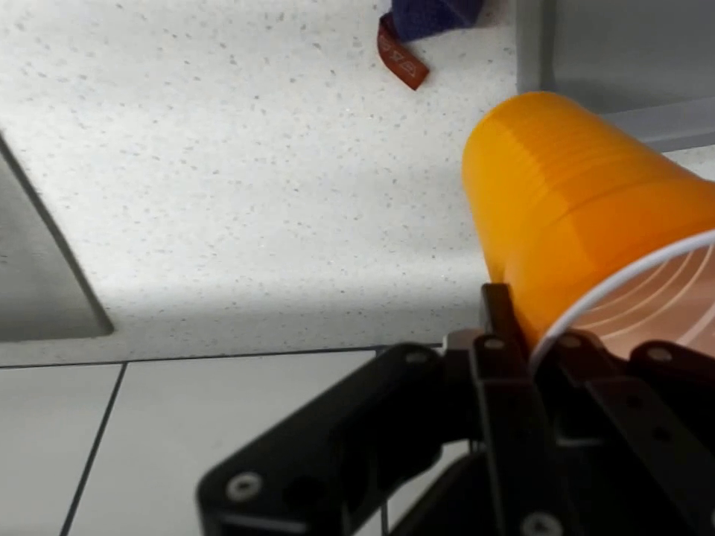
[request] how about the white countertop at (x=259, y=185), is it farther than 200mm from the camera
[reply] yes
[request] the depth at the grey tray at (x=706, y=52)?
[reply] Around 260mm.
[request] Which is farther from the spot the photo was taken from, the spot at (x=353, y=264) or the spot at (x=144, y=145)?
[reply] Probably the spot at (x=353, y=264).
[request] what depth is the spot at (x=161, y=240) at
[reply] Depth: 360mm.
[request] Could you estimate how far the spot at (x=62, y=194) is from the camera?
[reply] The camera is 334mm from the spot at (x=62, y=194).
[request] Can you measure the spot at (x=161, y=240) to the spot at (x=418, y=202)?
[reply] That's roughly 166mm.
